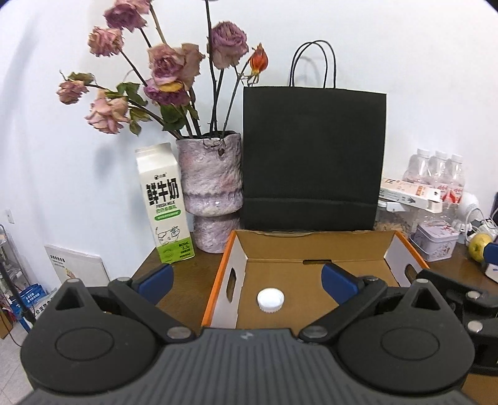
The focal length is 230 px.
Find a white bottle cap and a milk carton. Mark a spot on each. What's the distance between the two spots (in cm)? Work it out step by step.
White bottle cap: pixel (270, 299), depth ≈ 33.6 cm
Milk carton: pixel (163, 202), depth ≈ 40.7 cm
Difference across the image ≈ 24.1 cm
Depth difference = 40.7 − 33.6 = 7.1 cm
Distance = √(difference across the image² + depth difference²) = √(24.1² + 7.1²) = 25.1 cm
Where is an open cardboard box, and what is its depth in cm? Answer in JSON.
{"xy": [314, 247], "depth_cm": 43.0}
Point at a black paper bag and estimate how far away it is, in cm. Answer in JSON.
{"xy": [312, 156], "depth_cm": 38.5}
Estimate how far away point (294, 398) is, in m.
0.036
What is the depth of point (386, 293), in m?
0.082
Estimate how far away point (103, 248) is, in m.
0.706
